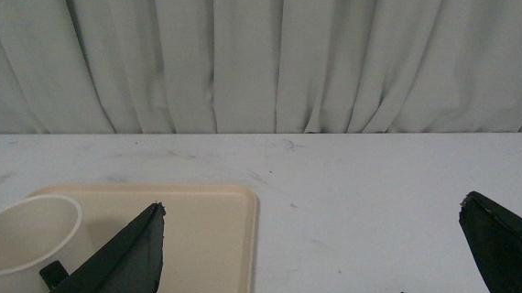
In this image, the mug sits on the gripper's left.
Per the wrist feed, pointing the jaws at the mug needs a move down.
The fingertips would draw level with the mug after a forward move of 19.7 cm.
